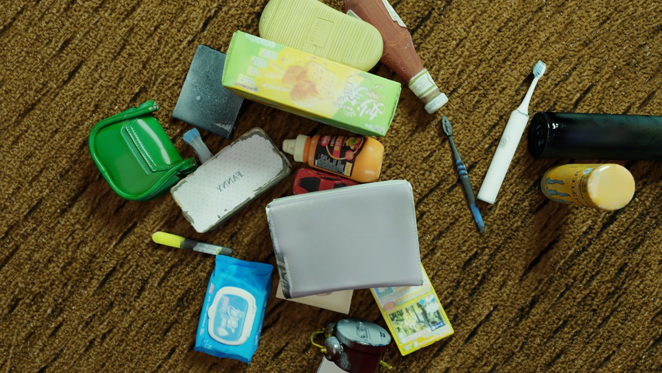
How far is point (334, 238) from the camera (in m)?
0.616
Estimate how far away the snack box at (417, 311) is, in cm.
71.7
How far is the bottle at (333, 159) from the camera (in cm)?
69.9
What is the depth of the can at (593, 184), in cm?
64.6
